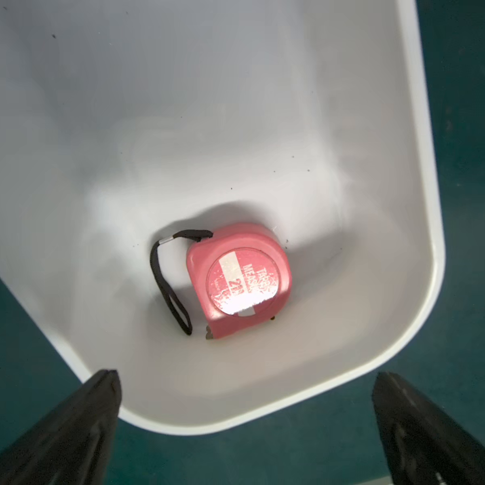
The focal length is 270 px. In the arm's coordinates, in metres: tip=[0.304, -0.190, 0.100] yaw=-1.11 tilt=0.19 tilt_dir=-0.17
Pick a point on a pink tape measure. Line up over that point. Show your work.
Pink tape measure: at (237, 258)
Spot straight below the gripper: (235, 291)
Gap right in the picture ≈ 0.001 m
Gap up in the picture ≈ 0.020 m
Picture right, in the arm's axes = (cos(yaw), sin(yaw)) = (cos(-1.11), sin(-1.11)) = (0.445, -0.896)
Picture up, in the arm's axes = (-sin(yaw), cos(yaw)) = (0.896, 0.445)
Move = gap right × picture right + gap up × picture up = 0.001 × (0.445, -0.896) + 0.020 × (0.896, 0.445) = (0.018, 0.008) m
Goal = tip + move = (0.304, -0.190) + (0.018, 0.008) = (0.322, -0.182) m
Length of the move = √(0.018² + 0.008²) = 0.01970 m
Lined up before moving (within 0.02 m)? 0.01970 < 0.02, so yes
